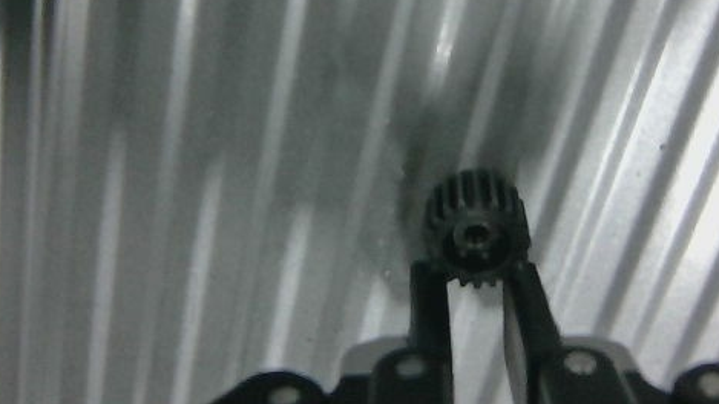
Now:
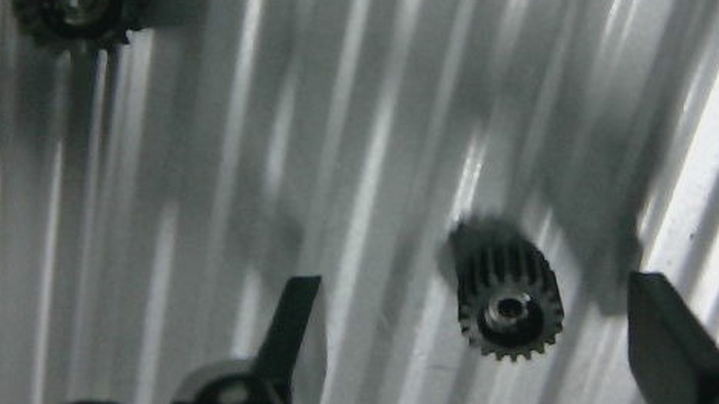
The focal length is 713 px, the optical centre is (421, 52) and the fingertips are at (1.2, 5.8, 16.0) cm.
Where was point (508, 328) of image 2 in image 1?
[474, 253]
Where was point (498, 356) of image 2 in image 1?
[462, 282]
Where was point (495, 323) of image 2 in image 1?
[461, 248]
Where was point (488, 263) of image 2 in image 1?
[456, 189]
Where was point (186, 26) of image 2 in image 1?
out of view
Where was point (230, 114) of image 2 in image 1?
[180, 23]
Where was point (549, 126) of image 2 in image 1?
[517, 31]
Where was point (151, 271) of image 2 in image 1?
[103, 188]
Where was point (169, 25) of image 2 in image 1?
out of view
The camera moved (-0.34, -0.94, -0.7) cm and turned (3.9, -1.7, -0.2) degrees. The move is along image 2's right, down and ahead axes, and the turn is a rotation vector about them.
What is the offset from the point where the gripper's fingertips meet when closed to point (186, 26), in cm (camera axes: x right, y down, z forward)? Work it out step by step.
Same point in image 1: out of view, so can't triangulate
Estimated depth ≈ 14.3 cm
Right of the camera = (x - centre x) × depth / focal length = (186 - 421) × 14.3 / 713 = -4.7 cm
Down from the camera = (y - centre y) × depth / focal length = (26 - 52) × 14.3 / 713 = -0.5 cm
From the fingertips = (right, down, depth) - fingertips = (-4.7, -0.5, 14.3) - (1.2, 5.8, 16.0) = (-5.9, -6.3, -1.7) cm
If I closed now, would that point be between the fingertips? no
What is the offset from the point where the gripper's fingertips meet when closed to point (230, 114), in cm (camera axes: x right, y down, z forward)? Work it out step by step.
Same point in image 1: (180, 23)
Lens distortion: small
Corrected for the turn = (180, 23) rotated by (-3.9, 1.7, 0.2) degrees = (203, 71)
Parallax in y = 71 - 114 = -43 px
Pixels from centre = 71 - 52 = 19 px
Depth = (focal length × move down - pixels from centre × move ahead) / parallax = (713 × (-0.94) - 19 × (-0.7)) / (-43) = (-670.22 - (-13.3)) / (-43) = -656.92 / (-43) = 15.3 cm
Right of the camera = (x - centre x) × depth / focal length = (230 - 421) × 15.3 / 713 = -4.1 cm
Down from the camera = (y - centre y) × depth / focal length = (114 - 52) × 15.3 / 713 = 1.3 cm
From the fingertips = (right, down, depth) - fingertips = (-4.1, 1.3, 15.3) - (1.2, 5.8, 16.0) = (-5.3, -4.5, -0.7) cm
If I closed now, would that point be between the fingertips? no
